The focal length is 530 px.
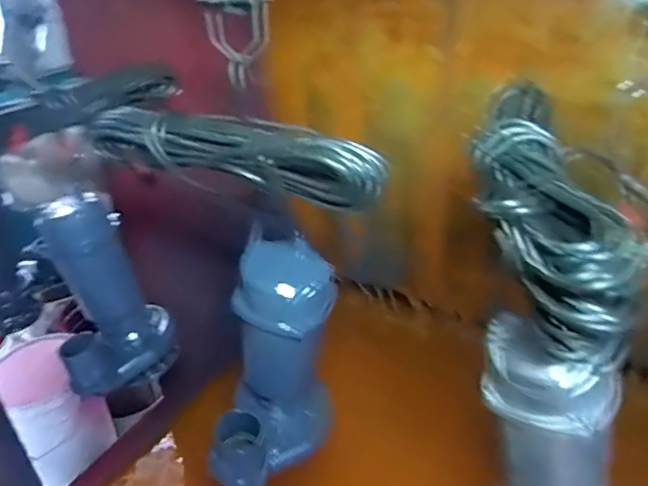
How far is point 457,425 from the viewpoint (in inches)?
71.18

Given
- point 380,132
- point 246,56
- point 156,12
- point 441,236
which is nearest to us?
point 246,56

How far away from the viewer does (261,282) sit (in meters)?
0.764

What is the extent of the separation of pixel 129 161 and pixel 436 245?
1.123 metres

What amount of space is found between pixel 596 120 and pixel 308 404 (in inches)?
34.08

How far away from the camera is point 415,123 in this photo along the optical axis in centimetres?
136.8

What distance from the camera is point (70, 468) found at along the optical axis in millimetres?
1522

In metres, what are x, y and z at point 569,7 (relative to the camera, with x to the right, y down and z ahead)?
(0.478, -0.460, 1.064)

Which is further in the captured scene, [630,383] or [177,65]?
[630,383]

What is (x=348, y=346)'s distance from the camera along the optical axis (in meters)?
2.338

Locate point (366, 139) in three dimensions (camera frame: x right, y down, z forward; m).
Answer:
(0.112, -0.277, 1.427)

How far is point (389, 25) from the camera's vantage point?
1291 millimetres

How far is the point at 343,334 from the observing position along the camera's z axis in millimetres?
2369

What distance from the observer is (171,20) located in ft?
4.204

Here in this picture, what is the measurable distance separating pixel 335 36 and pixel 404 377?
1306 mm

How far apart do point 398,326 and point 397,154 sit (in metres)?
0.930

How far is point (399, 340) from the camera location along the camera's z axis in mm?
2139

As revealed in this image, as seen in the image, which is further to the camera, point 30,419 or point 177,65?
point 30,419

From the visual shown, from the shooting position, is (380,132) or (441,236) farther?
(441,236)

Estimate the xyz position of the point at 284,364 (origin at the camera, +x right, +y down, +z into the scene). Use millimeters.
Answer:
(-69, 206, 904)

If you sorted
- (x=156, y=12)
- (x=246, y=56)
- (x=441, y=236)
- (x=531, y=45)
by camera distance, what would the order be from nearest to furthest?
(x=246, y=56) → (x=531, y=45) → (x=156, y=12) → (x=441, y=236)

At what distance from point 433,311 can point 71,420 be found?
4.173 feet

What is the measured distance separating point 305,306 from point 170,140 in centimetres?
30.1
